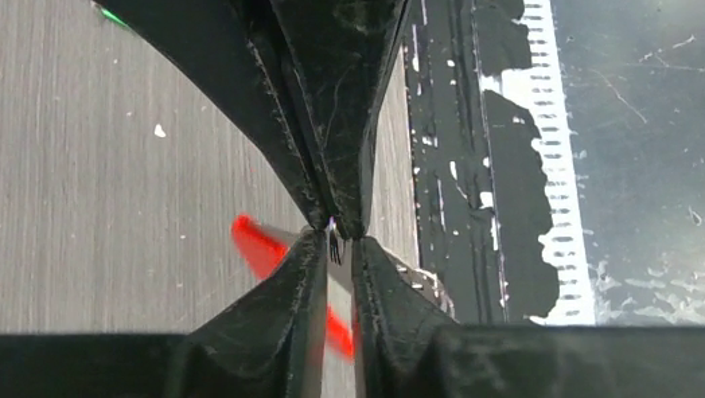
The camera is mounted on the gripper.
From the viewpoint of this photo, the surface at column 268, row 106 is 9.9 cm away.
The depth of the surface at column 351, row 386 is 41.4 cm.
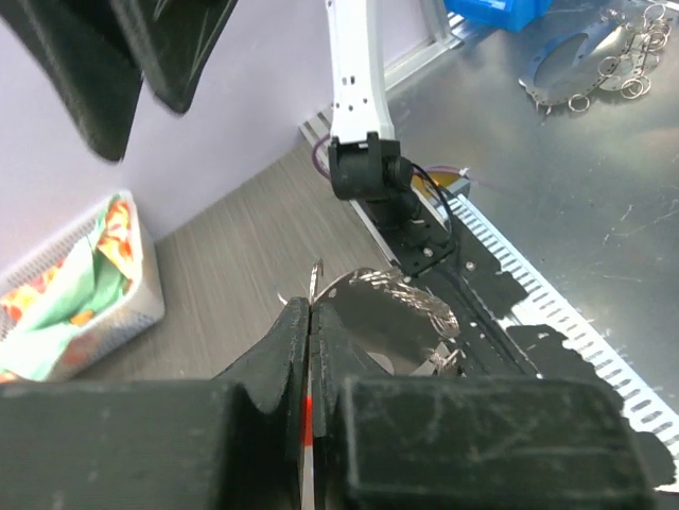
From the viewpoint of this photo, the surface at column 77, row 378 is 72.0 cm away.
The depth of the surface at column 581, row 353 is 45.0 cm.
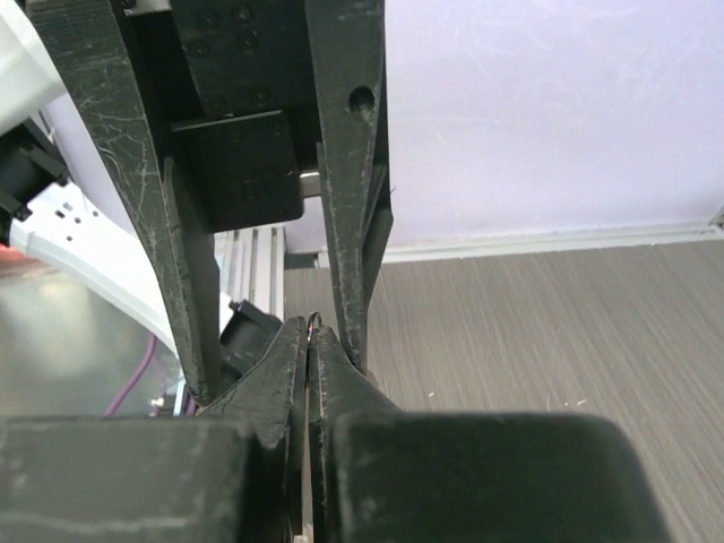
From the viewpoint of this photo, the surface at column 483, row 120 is 67.9 cm away.
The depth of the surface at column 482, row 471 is 3.3 cm.
